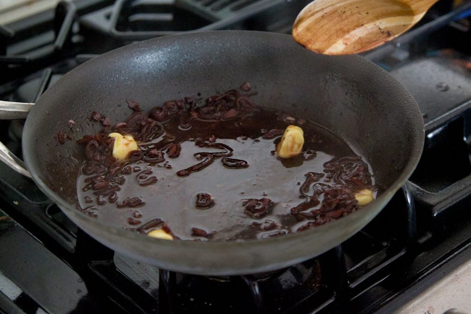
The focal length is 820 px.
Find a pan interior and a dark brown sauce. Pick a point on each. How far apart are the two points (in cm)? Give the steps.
Pan interior: at (221, 71), depth: about 57.1 cm
Dark brown sauce: at (219, 176), depth: about 50.6 cm
Gap in the image plane: about 7.1 cm
Depth gap = 57.1 - 50.6 = 6.5 cm
Total distance = sqrt(gap in the image plane^2 + depth gap^2) = sqrt(7.1^2 + 6.5^2) = 9.6 cm
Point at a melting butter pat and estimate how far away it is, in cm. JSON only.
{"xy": [291, 142], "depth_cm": 52.1}
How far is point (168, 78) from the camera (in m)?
0.567
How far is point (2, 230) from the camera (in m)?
0.509
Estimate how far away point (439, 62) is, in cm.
63.4
